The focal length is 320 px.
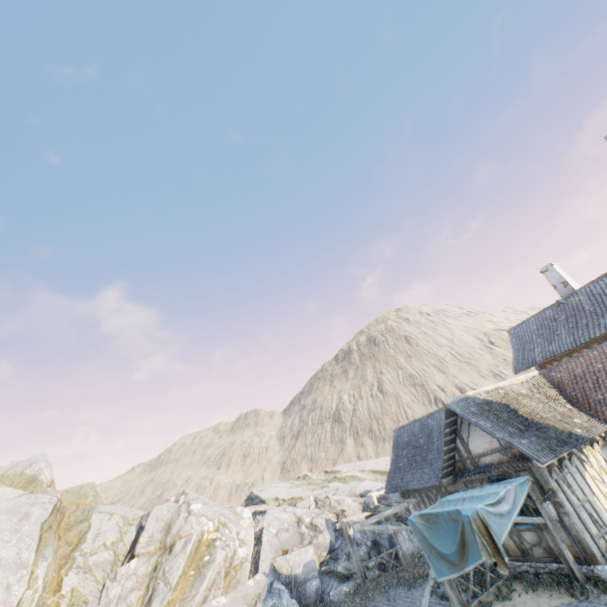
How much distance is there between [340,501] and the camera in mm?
24850

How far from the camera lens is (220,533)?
1920cm

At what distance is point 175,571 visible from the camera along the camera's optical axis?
648 inches

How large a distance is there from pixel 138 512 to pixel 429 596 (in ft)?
62.6

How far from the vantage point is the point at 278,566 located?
18581 millimetres

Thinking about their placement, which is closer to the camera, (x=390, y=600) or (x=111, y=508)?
(x=390, y=600)

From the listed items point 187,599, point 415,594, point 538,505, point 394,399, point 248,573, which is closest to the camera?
point 538,505

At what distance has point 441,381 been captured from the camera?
7454 centimetres

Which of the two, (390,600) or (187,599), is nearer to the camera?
(390,600)

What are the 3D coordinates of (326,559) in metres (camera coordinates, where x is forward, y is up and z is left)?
(19.39, -15.38, -1.38)

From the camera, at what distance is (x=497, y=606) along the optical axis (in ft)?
35.7

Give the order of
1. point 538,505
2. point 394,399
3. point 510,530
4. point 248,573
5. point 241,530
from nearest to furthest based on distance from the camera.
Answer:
point 538,505 → point 510,530 → point 248,573 → point 241,530 → point 394,399

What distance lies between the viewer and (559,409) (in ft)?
47.8

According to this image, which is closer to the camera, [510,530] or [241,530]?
[510,530]

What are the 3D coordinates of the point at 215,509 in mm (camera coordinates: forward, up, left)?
(21196, -13615, 5771)

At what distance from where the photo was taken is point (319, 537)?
20897 mm

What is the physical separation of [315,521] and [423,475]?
9.69m

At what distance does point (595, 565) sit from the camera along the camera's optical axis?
10.3 metres

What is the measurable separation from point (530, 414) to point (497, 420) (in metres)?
2.10

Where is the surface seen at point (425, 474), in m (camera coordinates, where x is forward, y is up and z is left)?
(16.57, -8.82, -6.25)

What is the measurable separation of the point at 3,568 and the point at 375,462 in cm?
3063

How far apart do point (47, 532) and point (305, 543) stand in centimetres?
1500

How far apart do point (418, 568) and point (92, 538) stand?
1821 cm
